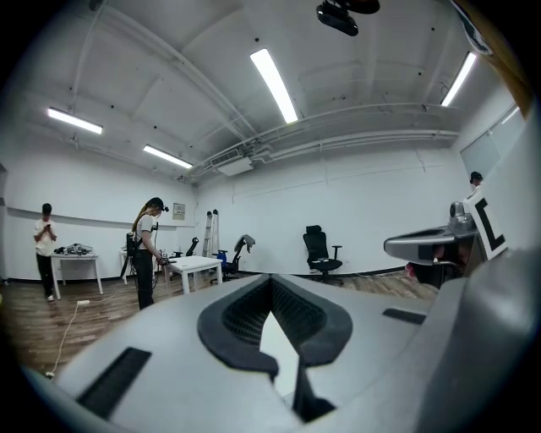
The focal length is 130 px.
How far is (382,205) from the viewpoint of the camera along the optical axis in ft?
7.080

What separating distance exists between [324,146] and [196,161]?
11.351 feet

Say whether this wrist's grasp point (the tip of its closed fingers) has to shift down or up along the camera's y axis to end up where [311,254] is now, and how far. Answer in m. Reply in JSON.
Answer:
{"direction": "down", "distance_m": 0.760}

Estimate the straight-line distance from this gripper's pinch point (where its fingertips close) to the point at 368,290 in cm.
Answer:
251.5

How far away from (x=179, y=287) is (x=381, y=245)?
4292 mm

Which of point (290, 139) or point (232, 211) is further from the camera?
point (232, 211)

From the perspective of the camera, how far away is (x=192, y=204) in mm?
4178

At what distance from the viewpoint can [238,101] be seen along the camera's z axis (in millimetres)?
1926

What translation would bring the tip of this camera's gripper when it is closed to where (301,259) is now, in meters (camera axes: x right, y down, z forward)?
(0.711, 0.975, 2.612)

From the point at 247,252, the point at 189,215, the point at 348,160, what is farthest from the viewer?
the point at 189,215

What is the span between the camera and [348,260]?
7.630 ft

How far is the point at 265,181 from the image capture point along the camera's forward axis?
3.328m

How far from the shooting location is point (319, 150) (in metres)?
2.773

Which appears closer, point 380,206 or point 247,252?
point 380,206

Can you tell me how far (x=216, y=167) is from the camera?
3.126 m

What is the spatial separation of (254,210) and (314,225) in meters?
1.575

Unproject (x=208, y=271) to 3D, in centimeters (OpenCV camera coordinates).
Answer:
(-186.5, 179.3, 348.9)

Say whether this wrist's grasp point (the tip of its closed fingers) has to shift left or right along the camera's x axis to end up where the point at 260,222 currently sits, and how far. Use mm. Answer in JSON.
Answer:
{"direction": "left", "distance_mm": 226}

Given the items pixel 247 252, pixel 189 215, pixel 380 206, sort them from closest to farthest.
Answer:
pixel 380 206, pixel 247 252, pixel 189 215

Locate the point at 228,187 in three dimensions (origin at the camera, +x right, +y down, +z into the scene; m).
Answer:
(-1.260, -0.813, 3.807)

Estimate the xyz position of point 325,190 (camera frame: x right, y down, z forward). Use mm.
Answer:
(1266, -511, 2695)

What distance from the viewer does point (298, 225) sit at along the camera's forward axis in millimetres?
2843

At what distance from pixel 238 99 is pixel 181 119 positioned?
1.253m

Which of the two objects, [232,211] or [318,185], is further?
[232,211]

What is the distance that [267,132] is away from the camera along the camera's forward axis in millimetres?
2180

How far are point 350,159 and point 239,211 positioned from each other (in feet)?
10.296

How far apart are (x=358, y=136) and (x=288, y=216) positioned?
2305 millimetres
